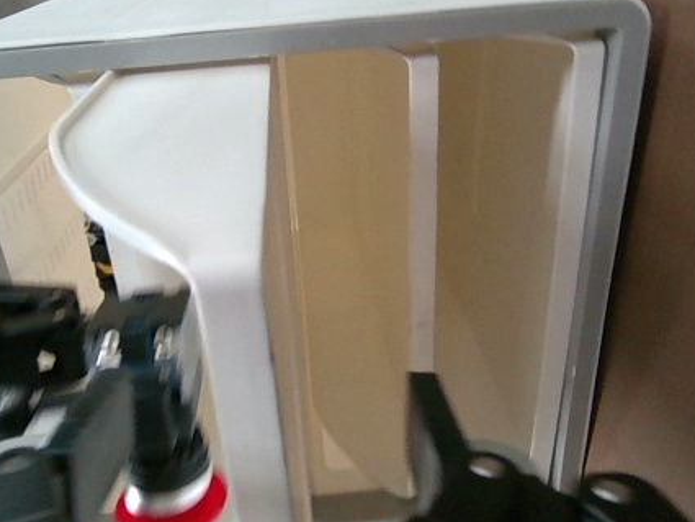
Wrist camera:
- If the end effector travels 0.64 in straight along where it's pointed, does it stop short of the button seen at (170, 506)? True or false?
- true
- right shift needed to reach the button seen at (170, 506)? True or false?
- false
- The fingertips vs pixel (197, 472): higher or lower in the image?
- higher
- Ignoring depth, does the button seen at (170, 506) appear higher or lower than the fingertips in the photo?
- lower
